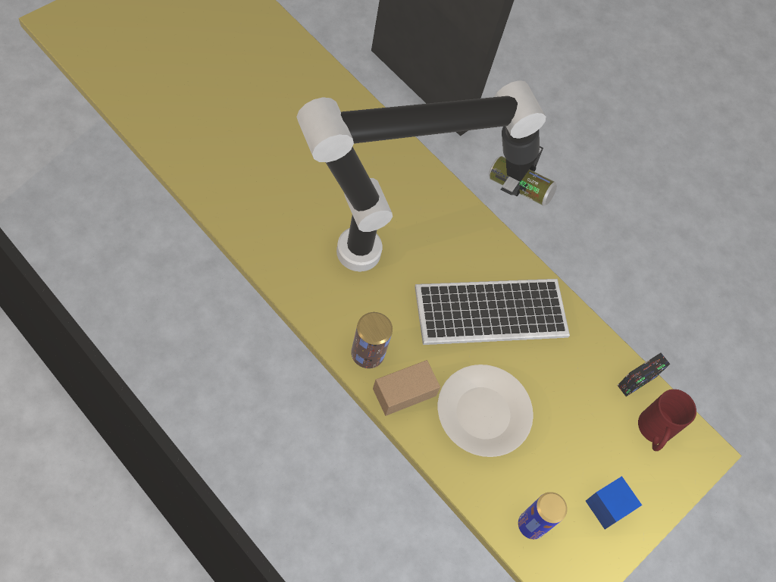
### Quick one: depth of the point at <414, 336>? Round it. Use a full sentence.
The distance from the camera to the point at <414, 336> is 1.8 m.

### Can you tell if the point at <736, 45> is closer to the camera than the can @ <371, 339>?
no

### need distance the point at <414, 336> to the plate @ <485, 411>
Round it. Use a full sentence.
The distance of the point at <414, 336> from the plate @ <485, 411> is about 0.2 m.

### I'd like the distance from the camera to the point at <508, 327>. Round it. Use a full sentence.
The z-distance from the camera to the point at <508, 327> is 1.8 m.

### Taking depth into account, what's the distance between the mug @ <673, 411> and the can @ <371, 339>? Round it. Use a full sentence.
The segment joining the mug @ <673, 411> and the can @ <371, 339> has a length of 0.6 m.

